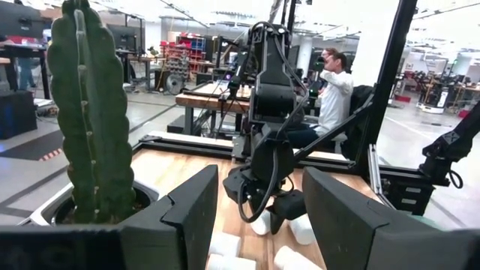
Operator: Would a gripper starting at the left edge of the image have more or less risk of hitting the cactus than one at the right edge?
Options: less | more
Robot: more
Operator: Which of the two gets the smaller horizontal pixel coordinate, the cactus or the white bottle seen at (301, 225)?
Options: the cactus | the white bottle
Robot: the cactus
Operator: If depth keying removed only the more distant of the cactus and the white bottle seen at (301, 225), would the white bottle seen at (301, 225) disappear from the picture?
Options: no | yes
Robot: yes
